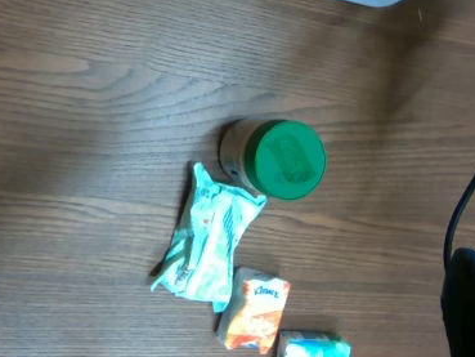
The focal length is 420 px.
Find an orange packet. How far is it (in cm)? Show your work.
Pixel: (250, 320)
Opposite edges: (228, 305), (280, 321)
Size in pixels = √((280 - 228)² + (321 - 305)²) = 54 px
True size ≈ 5.3 cm
Depth = focal length × true size / size in pixels = 420 × 5.3 / 54 = 41.2 cm
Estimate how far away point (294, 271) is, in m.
0.440
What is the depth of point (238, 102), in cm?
41.7
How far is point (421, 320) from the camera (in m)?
0.490
